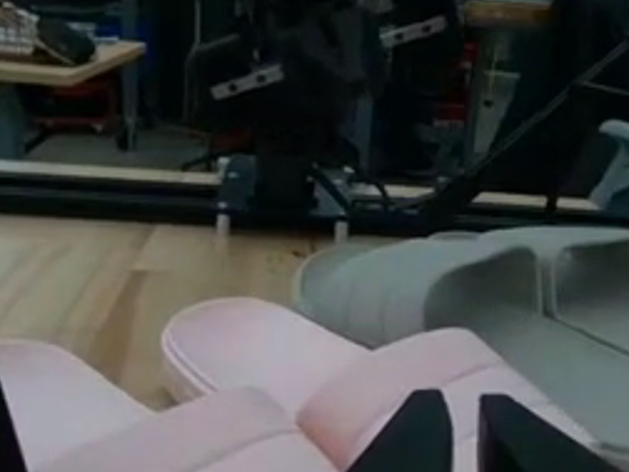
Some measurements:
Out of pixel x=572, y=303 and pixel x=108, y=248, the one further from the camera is pixel x=108, y=248.
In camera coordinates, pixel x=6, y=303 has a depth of 57.7 centimetres.
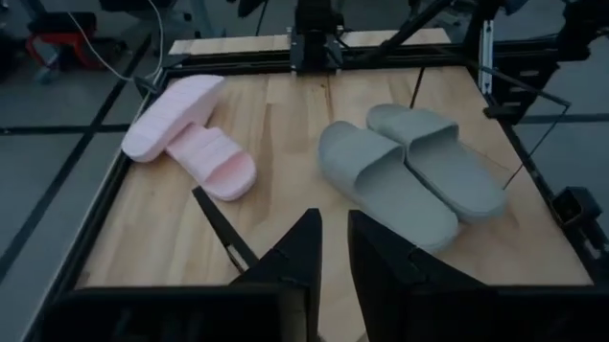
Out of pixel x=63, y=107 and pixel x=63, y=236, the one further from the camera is pixel x=63, y=107.
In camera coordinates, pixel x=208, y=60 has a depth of 80.1 centimetres.
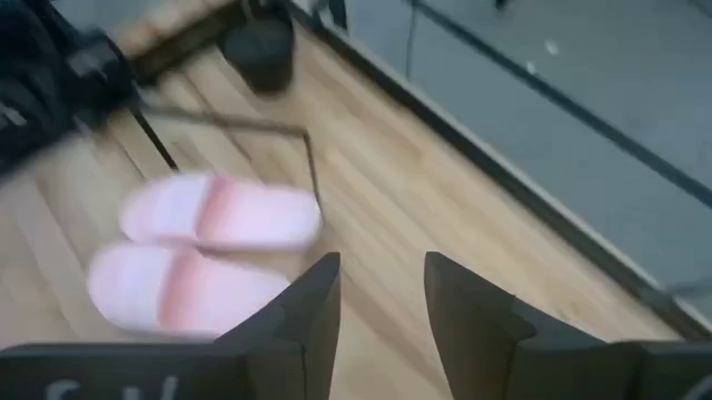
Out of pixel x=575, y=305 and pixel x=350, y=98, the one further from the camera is pixel x=350, y=98.
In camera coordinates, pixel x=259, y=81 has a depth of 57.1 centimetres.
